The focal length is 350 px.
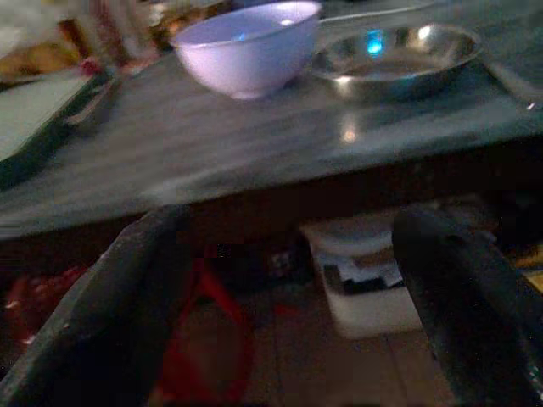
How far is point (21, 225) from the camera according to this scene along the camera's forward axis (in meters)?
0.251

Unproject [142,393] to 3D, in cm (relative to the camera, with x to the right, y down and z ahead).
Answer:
(-2.6, 3.7, 6.7)

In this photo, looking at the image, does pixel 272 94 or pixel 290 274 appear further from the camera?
pixel 290 274

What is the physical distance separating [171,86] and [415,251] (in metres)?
0.384

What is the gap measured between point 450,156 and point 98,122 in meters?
0.336

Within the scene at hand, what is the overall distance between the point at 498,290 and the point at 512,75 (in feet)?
0.901

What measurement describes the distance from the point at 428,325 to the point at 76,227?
251 millimetres

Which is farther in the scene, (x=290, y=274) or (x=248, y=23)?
(x=290, y=274)

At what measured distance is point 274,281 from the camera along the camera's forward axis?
101.2 centimetres

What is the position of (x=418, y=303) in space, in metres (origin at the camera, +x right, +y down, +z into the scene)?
(0.036, 0.025, 0.087)

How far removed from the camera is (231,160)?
0.252 m

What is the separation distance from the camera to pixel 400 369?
0.813m

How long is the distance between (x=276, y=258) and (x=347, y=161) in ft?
2.341

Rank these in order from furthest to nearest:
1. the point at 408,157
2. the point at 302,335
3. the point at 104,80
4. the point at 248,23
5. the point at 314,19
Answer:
the point at 302,335
the point at 104,80
the point at 248,23
the point at 314,19
the point at 408,157

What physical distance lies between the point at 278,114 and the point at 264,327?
2.488 feet

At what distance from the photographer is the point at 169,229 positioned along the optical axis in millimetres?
81

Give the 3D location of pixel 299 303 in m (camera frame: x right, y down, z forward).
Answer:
(0.073, 0.284, 0.969)

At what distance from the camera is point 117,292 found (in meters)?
0.061

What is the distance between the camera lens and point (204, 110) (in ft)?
1.080

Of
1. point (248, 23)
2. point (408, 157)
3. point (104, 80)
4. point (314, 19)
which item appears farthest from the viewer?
point (104, 80)

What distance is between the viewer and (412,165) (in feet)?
0.798

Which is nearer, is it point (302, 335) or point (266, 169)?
point (266, 169)

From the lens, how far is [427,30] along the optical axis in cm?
31.6
